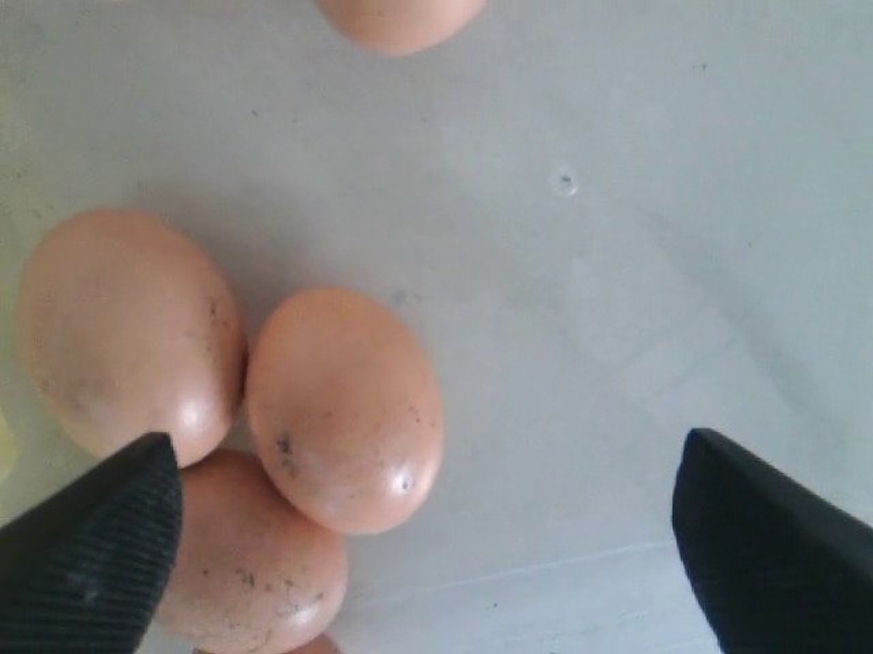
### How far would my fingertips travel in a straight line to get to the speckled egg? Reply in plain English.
The gap from the gripper tips to the speckled egg is around 0.023 meters.

